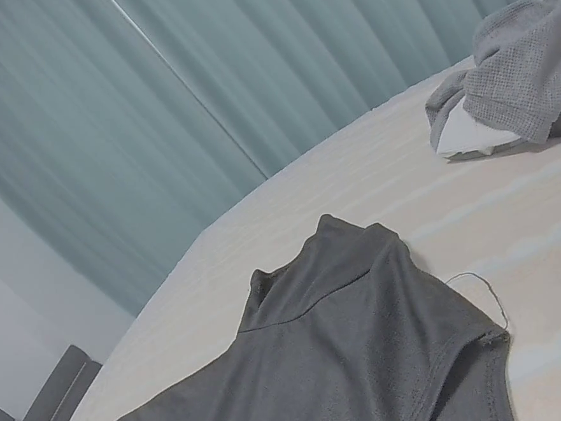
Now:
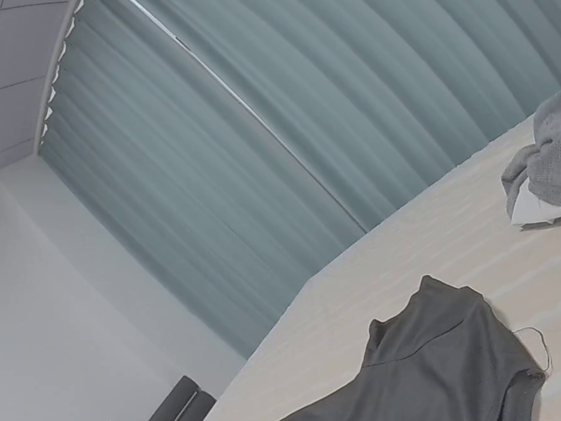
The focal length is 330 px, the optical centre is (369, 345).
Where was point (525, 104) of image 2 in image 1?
[453, 57]
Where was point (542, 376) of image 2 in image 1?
[503, 344]
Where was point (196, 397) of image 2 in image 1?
[86, 368]
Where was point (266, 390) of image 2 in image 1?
[142, 361]
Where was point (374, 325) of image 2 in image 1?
[257, 277]
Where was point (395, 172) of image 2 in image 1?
[307, 121]
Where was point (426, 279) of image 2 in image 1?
[325, 218]
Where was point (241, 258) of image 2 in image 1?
[131, 209]
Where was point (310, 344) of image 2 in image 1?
[192, 304]
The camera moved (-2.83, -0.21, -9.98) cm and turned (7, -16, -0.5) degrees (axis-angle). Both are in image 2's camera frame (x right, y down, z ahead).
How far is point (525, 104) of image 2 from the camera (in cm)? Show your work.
Match in image 1: (453, 57)
Lens distortion: too large to triangulate
Depth by eye ~ 116.7 cm
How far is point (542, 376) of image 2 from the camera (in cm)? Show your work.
Match in image 1: (503, 344)
Lens distortion: too large to triangulate
Depth by eye ~ 22.7 cm
